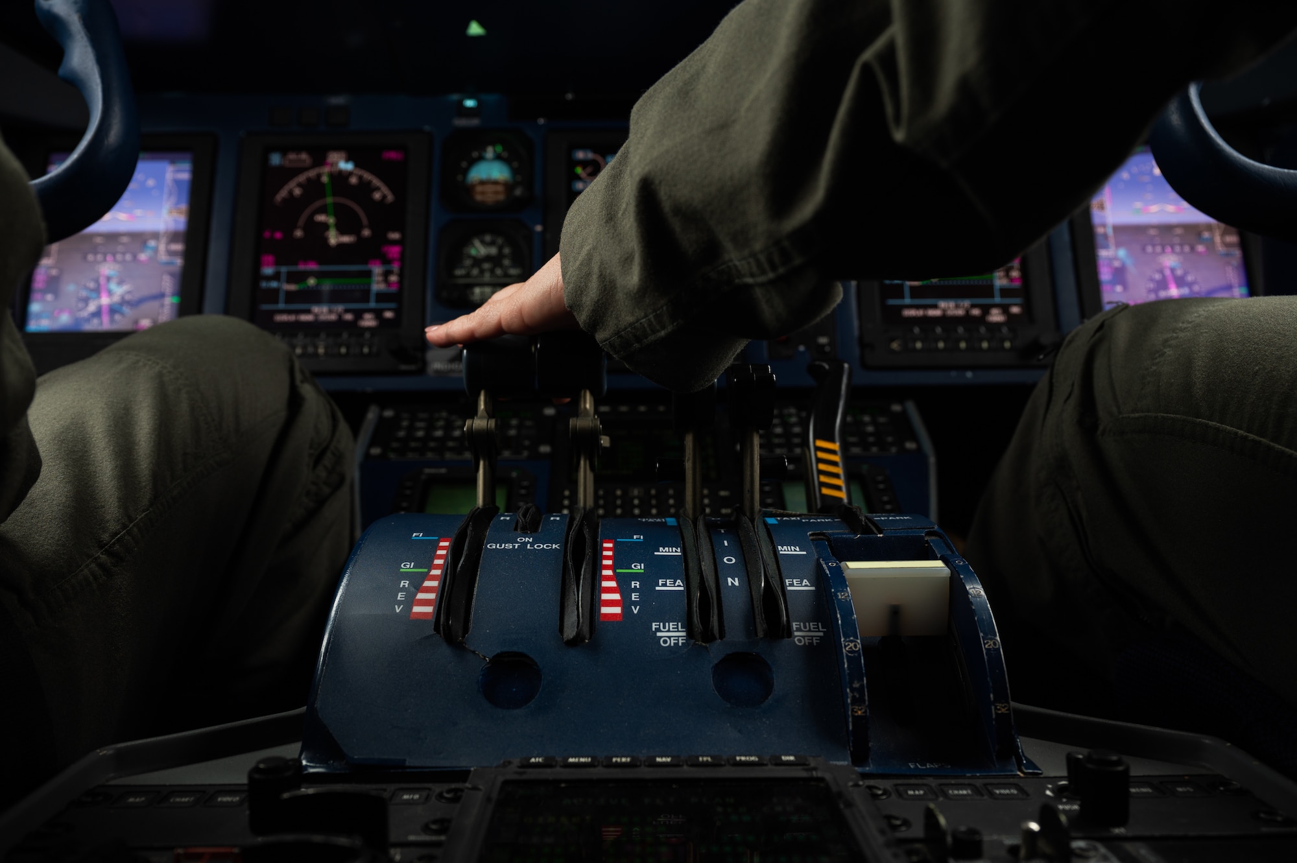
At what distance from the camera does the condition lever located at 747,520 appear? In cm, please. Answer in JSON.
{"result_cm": 38.6}

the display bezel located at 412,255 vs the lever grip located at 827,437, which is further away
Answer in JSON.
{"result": "display bezel"}

